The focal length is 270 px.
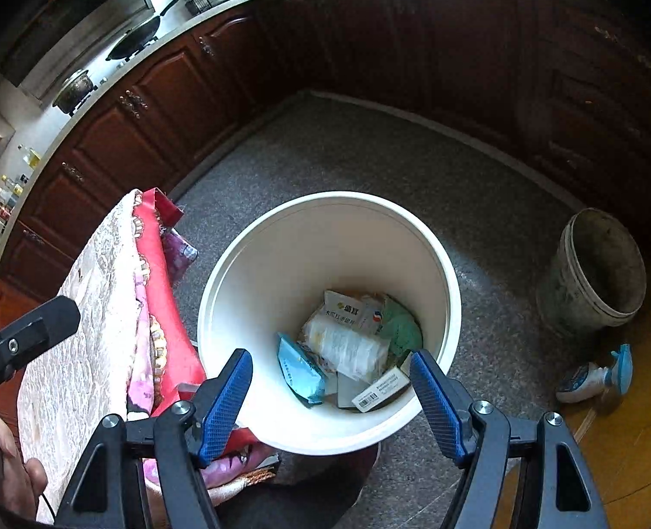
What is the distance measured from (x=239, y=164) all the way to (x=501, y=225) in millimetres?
1193

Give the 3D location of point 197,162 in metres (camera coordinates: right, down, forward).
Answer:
(-0.697, -0.570, 1.269)

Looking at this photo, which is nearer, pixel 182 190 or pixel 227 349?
pixel 227 349

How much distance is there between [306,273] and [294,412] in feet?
0.68

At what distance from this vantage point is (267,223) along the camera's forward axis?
0.32 m

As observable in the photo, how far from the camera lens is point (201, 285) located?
94.1 cm

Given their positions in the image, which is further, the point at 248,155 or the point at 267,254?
the point at 248,155

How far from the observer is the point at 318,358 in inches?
17.04

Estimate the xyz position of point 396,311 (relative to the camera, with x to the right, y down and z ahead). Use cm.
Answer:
(11.3, 7.5, 41.0)

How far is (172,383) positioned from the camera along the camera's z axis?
172 mm

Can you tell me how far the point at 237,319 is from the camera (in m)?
0.32

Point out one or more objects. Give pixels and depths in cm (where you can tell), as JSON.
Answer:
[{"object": "white bin", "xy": [238, 290], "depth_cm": 32.5}, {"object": "pot", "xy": [74, 89]}]

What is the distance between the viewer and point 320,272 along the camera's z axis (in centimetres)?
42.3

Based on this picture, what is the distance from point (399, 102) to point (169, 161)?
115.1 centimetres

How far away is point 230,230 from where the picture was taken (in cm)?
102.8

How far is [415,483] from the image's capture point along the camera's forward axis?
0.44 meters

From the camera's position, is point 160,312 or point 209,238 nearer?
point 160,312

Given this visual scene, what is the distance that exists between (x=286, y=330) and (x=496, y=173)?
2.824 ft
